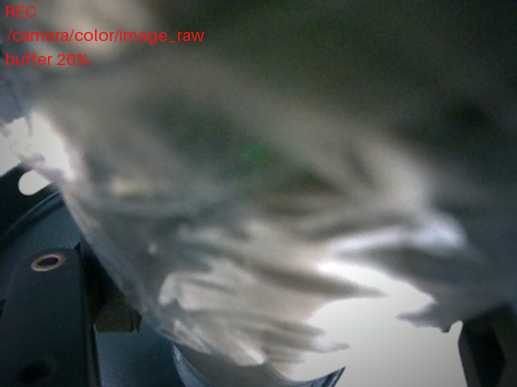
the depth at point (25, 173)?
0.255m

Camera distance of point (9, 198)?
0.246m

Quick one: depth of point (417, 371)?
0.182m

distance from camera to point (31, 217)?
0.260m

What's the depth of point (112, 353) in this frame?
0.185m

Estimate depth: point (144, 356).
0.185m

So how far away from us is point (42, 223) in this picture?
0.255m

